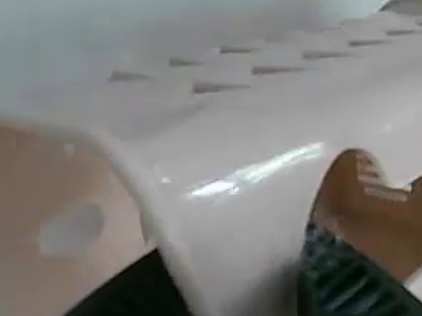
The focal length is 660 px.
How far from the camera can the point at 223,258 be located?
107mm

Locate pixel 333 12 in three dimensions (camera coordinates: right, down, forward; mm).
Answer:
(51, -61, 271)

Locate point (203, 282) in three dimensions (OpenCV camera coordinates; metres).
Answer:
(-0.001, 0.019, 0.105)

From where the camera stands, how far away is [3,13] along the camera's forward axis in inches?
10.25

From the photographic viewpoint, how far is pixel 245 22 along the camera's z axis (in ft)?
0.882

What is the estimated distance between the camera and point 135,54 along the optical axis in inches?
10.48

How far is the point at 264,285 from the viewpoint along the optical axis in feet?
0.376

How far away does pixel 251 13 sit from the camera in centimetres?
26.9

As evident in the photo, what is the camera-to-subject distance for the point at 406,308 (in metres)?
0.101

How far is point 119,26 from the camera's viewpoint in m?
0.265

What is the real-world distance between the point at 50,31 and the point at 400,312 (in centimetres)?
20.0

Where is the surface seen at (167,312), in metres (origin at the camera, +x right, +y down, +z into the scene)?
(-0.007, 0.024, 0.106)

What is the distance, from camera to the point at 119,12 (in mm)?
264
